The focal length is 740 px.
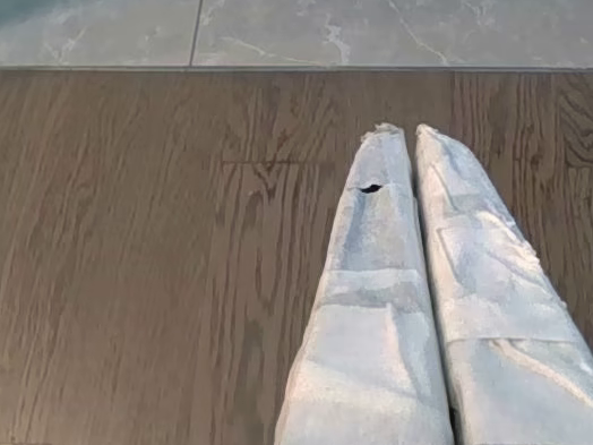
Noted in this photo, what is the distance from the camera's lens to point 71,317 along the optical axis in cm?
78.2

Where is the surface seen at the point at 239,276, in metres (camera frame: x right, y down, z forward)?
(-0.059, 0.057, 0.785)

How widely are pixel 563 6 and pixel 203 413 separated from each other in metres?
0.66

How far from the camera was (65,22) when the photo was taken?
962 millimetres

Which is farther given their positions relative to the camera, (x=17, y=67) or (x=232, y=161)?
(x=17, y=67)

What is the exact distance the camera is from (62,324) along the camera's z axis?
0.78 m

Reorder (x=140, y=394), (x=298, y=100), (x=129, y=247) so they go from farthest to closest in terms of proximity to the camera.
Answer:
1. (x=298, y=100)
2. (x=129, y=247)
3. (x=140, y=394)

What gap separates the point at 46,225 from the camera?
831mm

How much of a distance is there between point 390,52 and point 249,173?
0.24 m

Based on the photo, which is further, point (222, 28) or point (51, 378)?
point (222, 28)

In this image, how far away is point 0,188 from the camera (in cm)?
85.6

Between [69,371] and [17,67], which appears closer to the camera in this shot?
[69,371]

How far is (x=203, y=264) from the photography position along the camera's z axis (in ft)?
2.61

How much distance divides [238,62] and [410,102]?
8.63 inches

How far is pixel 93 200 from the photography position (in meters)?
0.84

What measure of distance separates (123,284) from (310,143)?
259 millimetres

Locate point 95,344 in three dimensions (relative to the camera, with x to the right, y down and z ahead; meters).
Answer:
(-0.203, 0.124, 0.766)

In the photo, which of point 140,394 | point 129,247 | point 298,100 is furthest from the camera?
point 298,100

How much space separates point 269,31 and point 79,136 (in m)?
0.27

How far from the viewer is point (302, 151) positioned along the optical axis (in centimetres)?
84.6

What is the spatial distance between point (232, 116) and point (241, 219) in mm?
138

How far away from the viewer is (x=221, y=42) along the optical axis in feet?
3.04

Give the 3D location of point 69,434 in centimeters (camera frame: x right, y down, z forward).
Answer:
(-21.7, 20.3, 73.1)
